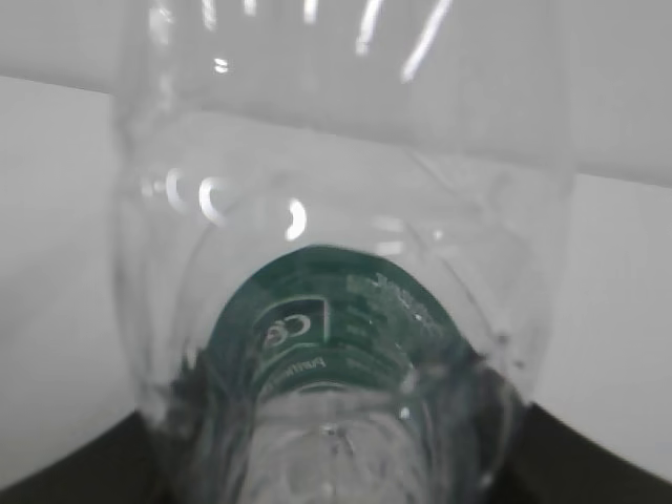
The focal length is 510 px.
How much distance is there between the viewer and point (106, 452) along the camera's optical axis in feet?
0.230

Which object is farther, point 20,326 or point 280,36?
point 280,36

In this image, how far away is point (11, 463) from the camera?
0.666ft

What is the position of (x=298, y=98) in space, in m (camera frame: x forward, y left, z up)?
(0.443, 0.034, 0.116)

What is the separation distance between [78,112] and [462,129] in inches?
13.67

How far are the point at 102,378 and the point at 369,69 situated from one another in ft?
0.973

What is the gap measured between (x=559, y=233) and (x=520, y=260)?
3.8 cm

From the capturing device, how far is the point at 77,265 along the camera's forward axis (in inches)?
11.95

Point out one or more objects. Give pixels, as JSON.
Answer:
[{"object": "clear bottle", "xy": [336, 264]}]

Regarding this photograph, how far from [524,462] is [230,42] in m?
0.425

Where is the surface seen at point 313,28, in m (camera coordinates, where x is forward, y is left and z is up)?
(0.407, 0.020, 0.161)

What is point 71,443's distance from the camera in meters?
0.210

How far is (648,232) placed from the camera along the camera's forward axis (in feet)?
1.090

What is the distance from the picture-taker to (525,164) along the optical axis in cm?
41.4

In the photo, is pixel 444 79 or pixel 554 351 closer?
pixel 554 351

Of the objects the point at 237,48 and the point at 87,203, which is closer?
the point at 87,203

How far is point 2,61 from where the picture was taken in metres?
0.557

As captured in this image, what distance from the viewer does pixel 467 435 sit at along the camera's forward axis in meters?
0.085
